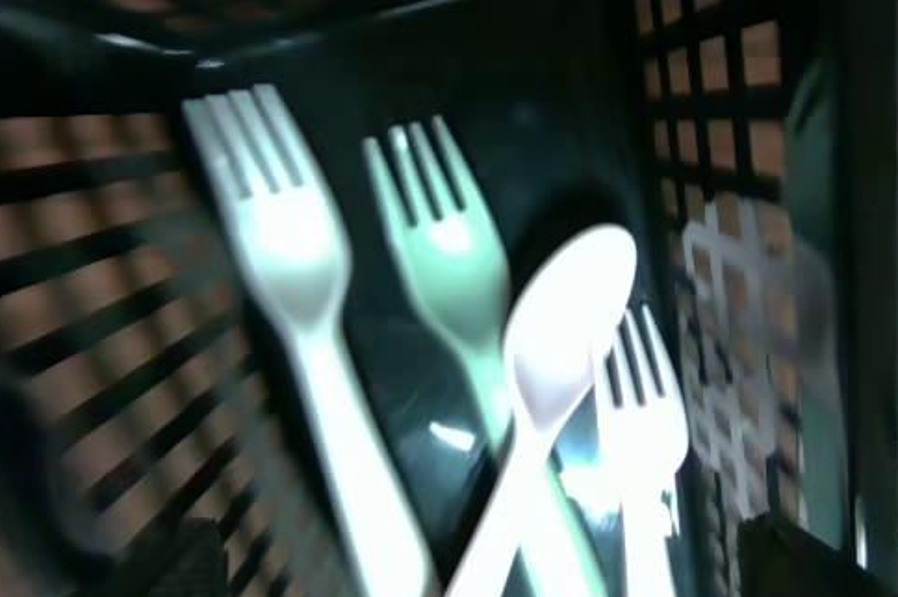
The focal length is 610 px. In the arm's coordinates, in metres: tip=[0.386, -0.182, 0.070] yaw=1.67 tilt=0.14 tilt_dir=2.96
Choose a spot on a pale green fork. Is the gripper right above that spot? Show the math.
Pale green fork: at (451, 277)
Where the gripper would land: (498, 378)
Gap right in the picture ≈ -0.012 m
Gap up in the picture ≈ 0.027 m
Picture right, in the arm's axes = (cos(yaw), sin(yaw)) = (cos(1.67), sin(1.67)) = (-0.099, 0.995)
Picture up, in the arm's axes = (-sin(yaw), cos(yaw)) = (-0.995, -0.099)
Move = gap right × picture right + gap up × picture up = -0.012 × (-0.099, 0.995) + 0.027 × (-0.995, -0.099) = (-0.026, -0.015) m
Goal = tip + move = (0.386, -0.182) + (-0.026, -0.015) = (0.360, -0.197) m
Length of the move = √((-0.026)² + (-0.015)²) = 0.030 m
Lined up (within 0.02 m)? 0.030 ≥ 0.02, so no
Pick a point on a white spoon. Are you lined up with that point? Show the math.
White spoon: at (551, 351)
Where the gripper would land: (498, 378)
Gap right in the picture ≈ 0.013 m
Gap up in the picture ≈ 0.012 m
Picture right, in the arm's axes = (cos(yaw), sin(yaw)) = (cos(1.67), sin(1.67)) = (-0.099, 0.995)
Picture up, in the arm's axes = (-sin(yaw), cos(yaw)) = (-0.995, -0.099)
Move = gap right × picture right + gap up × picture up = 0.013 × (-0.099, 0.995) + 0.012 × (-0.995, -0.099) = (-0.013, 0.012) m
Goal = tip + move = (0.386, -0.182) + (-0.013, 0.012) = (0.373, -0.170) m
Length of the move = √((-0.013)² + 0.012²) = 0.018 m
Lined up (within 0.02 m)? 0.018 < 0.02, so yes
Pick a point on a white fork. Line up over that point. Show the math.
White fork: at (314, 316)
Where the gripper would land: (498, 378)
Gap right in the picture ≈ -0.046 m
Gap up in the picture ≈ 0.018 m
Picture right, in the arm's axes = (cos(yaw), sin(yaw)) = (cos(1.67), sin(1.67)) = (-0.099, 0.995)
Picture up, in the arm's axes = (-sin(yaw), cos(yaw)) = (-0.995, -0.099)
Move = gap right × picture right + gap up × picture up = -0.046 × (-0.099, 0.995) + 0.018 × (-0.995, -0.099) = (-0.013, -0.048) m
Goal = tip + move = (0.386, -0.182) + (-0.013, -0.048) = (0.373, -0.230) m
Length of the move = √((-0.013)² + (-0.048)²) = 0.050 m
Lined up before the move (within 0.02 m)? 0.050 ≥ 0.02, so no
